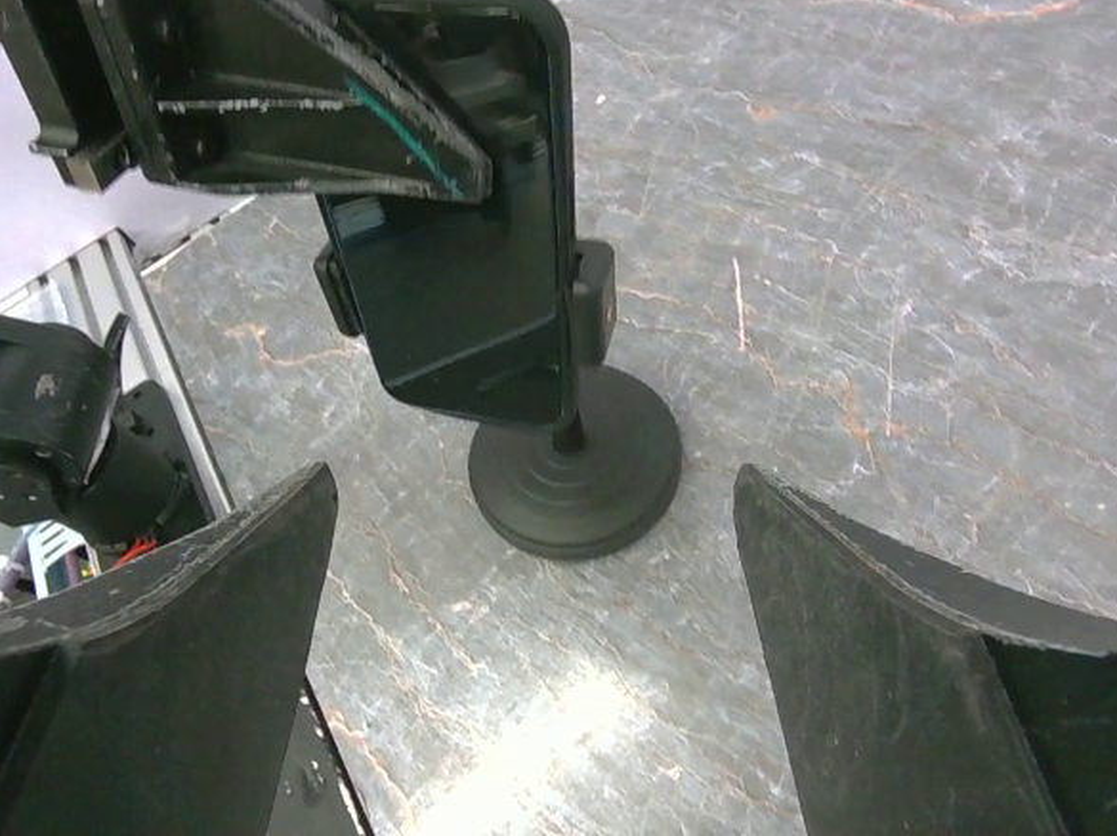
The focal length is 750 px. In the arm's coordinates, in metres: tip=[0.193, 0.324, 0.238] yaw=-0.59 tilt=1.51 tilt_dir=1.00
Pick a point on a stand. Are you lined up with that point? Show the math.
Stand: at (579, 491)
Going straight down, the gripper lands at: (672, 723)
Gap right in the image ≈ -0.033 m
Gap up in the image ≈ 0.107 m
Image right, in the arm's axes = (cos(yaw), sin(yaw)) = (cos(-0.59), sin(-0.59)) = (0.831, -0.556)
Image up, in the arm's axes = (-sin(yaw), cos(yaw)) = (0.556, 0.831)
Move = gap right × image right + gap up × image up = -0.033 × (0.831, -0.556) + 0.107 × (0.556, 0.831) = (0.032, 0.107) m
New position = tip + move = (0.193, 0.324) + (0.032, 0.107) = (0.225, 0.431) m
Distance to move = √(0.032² + 0.107²) = 0.112 m
Lined up (within 0.02 m)? 0.112 ≥ 0.02, so no
